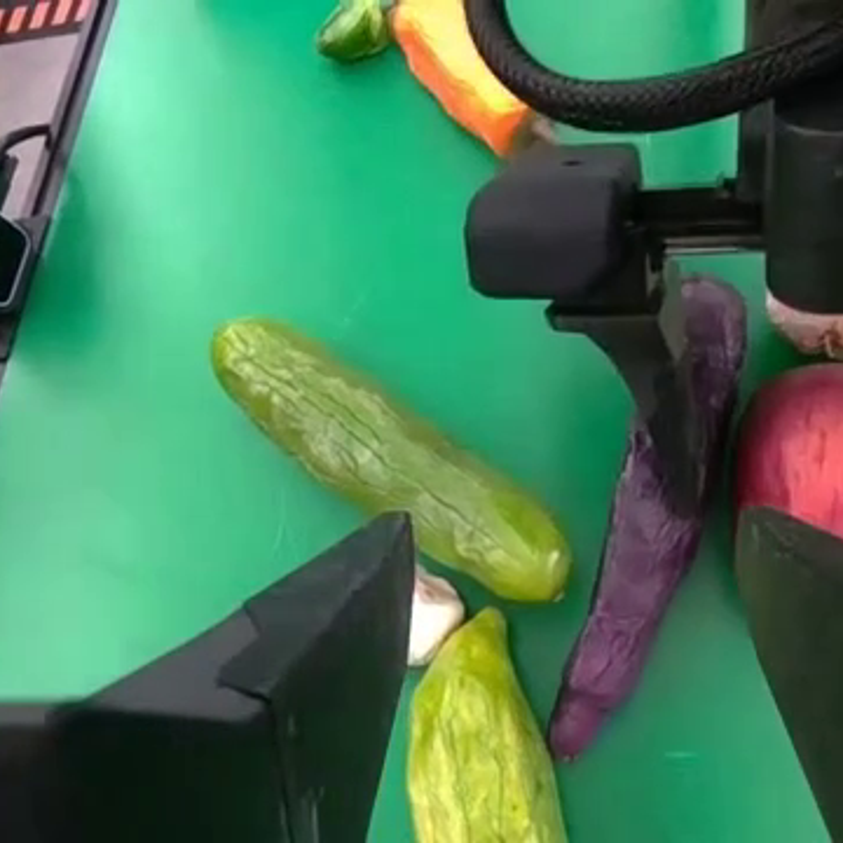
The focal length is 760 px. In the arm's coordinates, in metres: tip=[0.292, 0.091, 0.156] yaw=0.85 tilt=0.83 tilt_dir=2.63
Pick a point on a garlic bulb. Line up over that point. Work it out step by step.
Garlic bulb: at (434, 598)
Where the gripper would land: (623, 670)
Gap right in the image ≈ -0.059 m
Gap up in the image ≈ 0.023 m
Image right, in the arm's axes = (cos(yaw), sin(yaw)) = (cos(0.85), sin(0.85)) = (0.660, 0.751)
Image up, in the arm's axes = (-sin(yaw), cos(yaw)) = (-0.751, 0.660)
Move = gap right · image right + gap up · image up = -0.059 · (0.660, 0.751) + 0.023 · (-0.751, 0.660) = (-0.056, -0.029) m
Goal = tip + move = (0.292, 0.091) + (-0.056, -0.029) = (0.236, 0.062) m
Length of the move = √((-0.056)² + (-0.029)²) = 0.063 m
Already lined up (within 0.02 m)? 0.063 ≥ 0.02, so no
